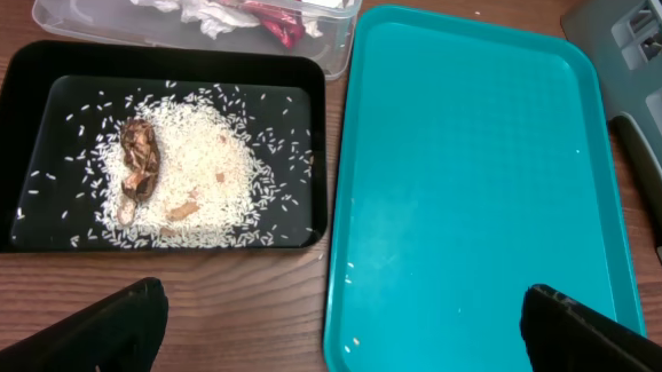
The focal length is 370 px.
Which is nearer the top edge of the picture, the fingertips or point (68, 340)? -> The fingertips.
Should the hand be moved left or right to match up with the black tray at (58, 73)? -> Left.
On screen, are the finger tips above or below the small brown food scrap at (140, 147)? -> Below.
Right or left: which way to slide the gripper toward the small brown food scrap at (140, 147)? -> Left.
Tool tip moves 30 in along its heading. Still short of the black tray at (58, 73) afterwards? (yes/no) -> No.
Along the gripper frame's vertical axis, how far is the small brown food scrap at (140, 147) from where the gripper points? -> 52 mm down.
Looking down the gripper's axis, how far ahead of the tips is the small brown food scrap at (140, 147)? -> Roughly 221 mm.
